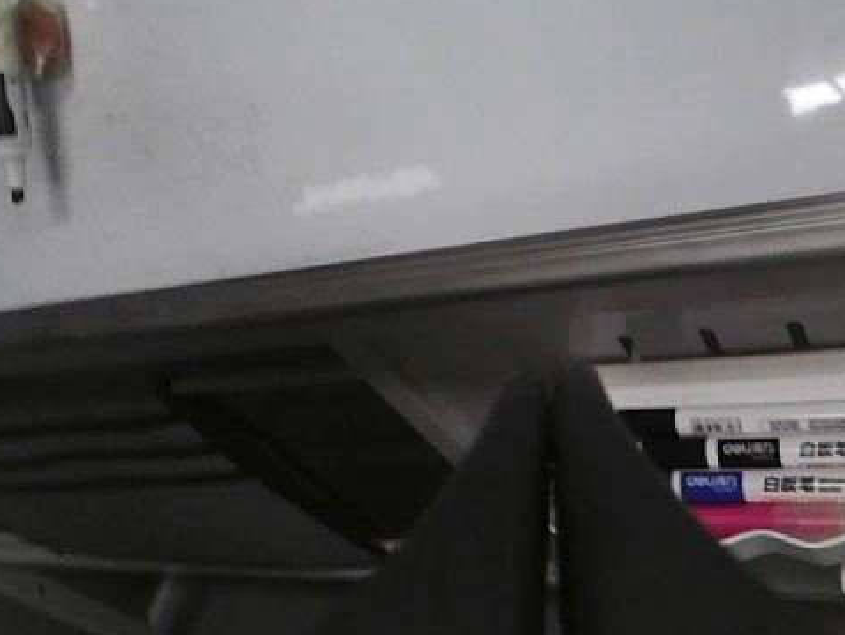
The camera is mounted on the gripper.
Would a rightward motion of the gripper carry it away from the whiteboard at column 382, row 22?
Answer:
Yes
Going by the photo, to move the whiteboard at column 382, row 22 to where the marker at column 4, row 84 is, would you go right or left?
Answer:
left
